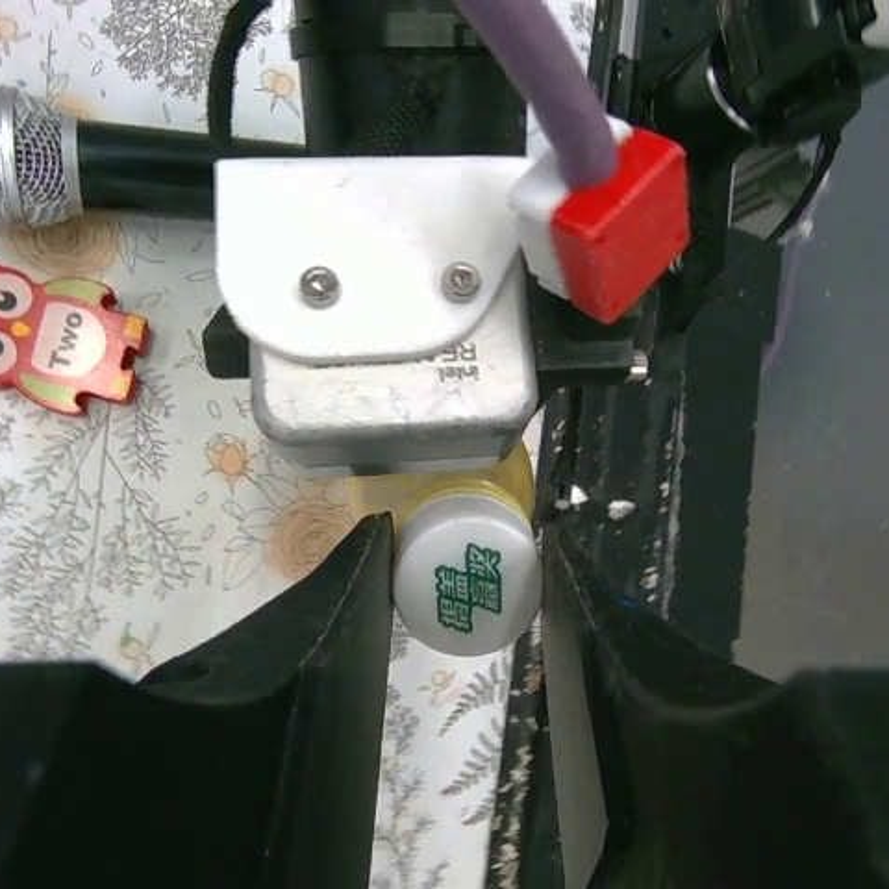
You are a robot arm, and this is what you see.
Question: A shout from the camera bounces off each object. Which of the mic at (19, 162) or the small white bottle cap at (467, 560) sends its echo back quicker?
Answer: the small white bottle cap

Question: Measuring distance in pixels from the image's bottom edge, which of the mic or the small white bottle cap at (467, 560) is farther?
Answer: the mic

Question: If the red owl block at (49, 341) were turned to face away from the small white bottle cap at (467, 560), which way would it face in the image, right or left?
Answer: left

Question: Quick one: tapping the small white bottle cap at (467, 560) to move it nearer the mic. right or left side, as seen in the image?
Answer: right

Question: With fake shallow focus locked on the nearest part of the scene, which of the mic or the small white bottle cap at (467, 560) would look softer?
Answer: the mic

